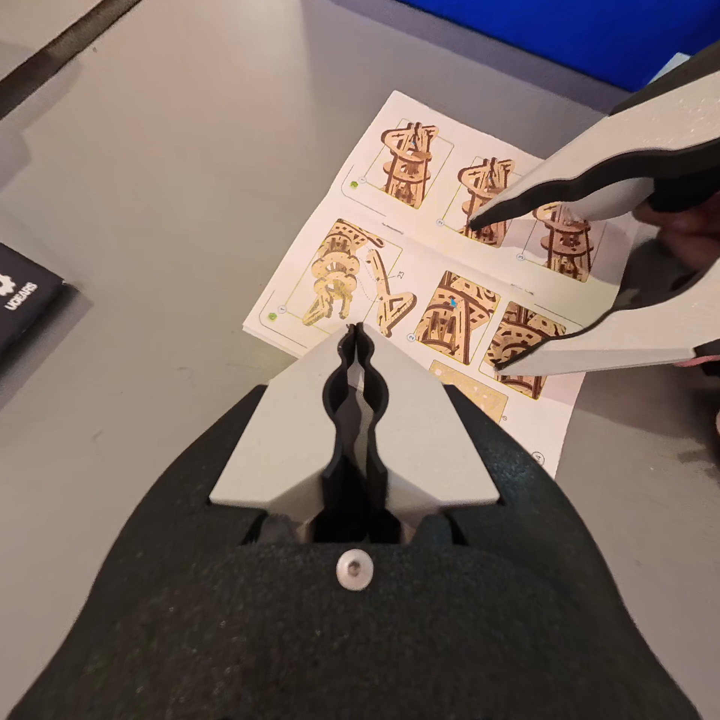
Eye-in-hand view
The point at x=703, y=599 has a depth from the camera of 13.0 centimetres.
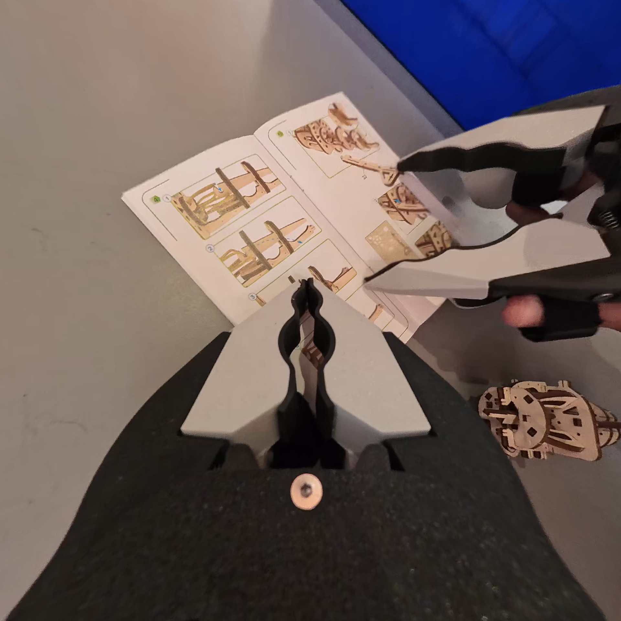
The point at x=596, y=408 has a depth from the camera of 15.7 centimetres.
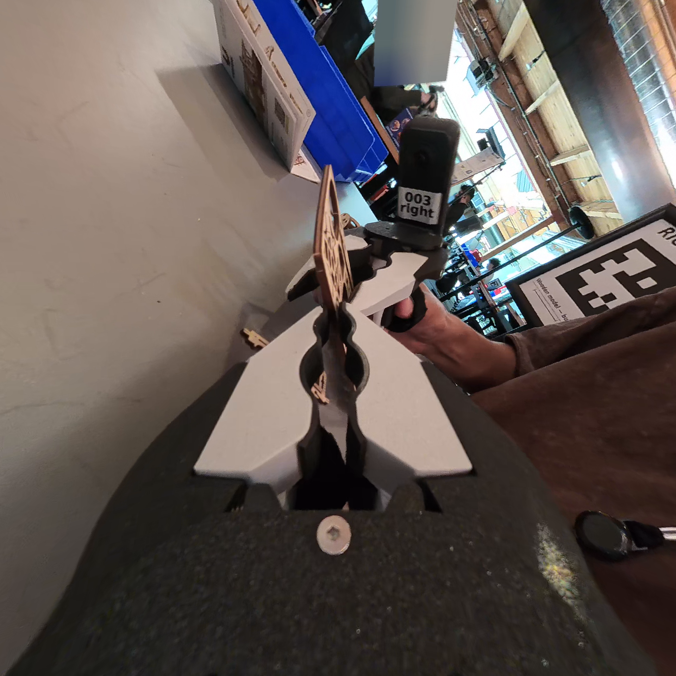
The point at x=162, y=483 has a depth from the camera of 6.1 centimetres.
